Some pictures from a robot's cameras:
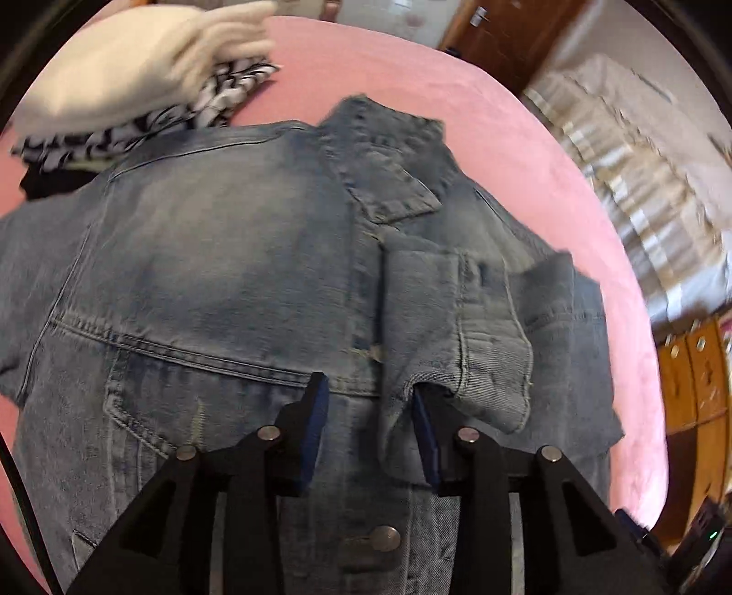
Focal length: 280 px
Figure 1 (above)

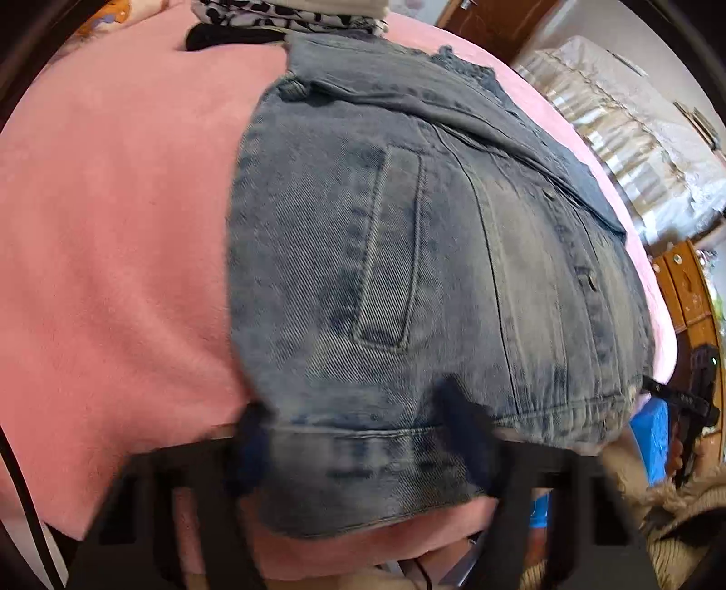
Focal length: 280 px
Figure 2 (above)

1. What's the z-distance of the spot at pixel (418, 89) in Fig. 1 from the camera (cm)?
35.6 centimeters.
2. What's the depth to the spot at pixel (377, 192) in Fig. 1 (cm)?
18.2 centimeters.
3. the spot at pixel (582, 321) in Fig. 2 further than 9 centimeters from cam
Yes.
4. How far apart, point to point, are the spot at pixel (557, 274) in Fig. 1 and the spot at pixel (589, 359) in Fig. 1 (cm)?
8.1 centimeters.
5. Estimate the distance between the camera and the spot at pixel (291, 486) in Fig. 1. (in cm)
5.8 centimeters.
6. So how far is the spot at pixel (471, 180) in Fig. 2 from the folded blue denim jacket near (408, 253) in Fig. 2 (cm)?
9.1 centimeters.
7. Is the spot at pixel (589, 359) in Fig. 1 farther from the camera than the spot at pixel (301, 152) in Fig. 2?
Yes.
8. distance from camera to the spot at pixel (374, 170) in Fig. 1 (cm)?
19.0 centimeters.
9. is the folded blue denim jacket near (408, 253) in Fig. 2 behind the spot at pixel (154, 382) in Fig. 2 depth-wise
Yes.
